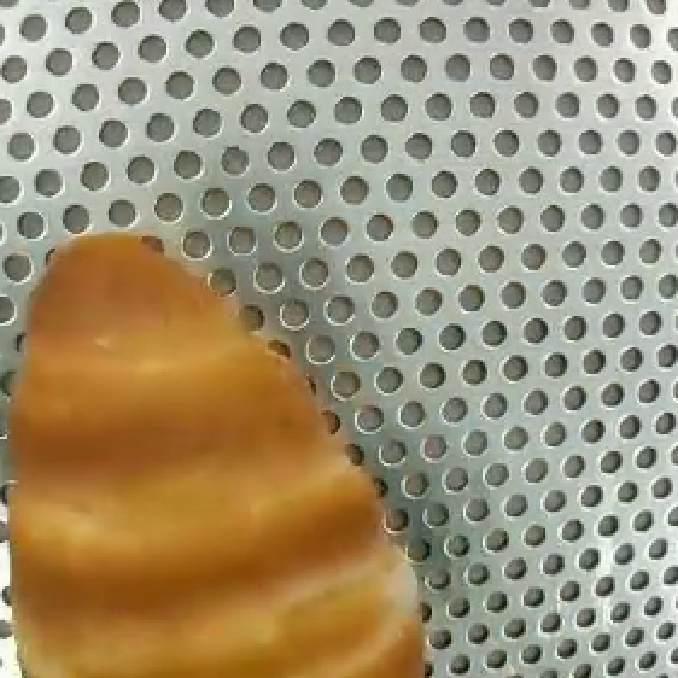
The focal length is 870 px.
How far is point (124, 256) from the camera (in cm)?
12.7
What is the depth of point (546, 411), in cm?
16.2
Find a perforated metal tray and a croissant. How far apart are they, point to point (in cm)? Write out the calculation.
Perforated metal tray: pixel (534, 150), depth ≈ 14.7 cm
Croissant: pixel (218, 614), depth ≈ 12.2 cm
Difference across the image ≈ 9.5 cm
Depth difference = 14.7 - 12.2 = 2.5 cm
Total distance = sqrt(difference across the image^2 + depth difference^2) = sqrt(9.5^2 + 2.5^2) = 9.8 cm
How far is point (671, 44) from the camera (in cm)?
14.4
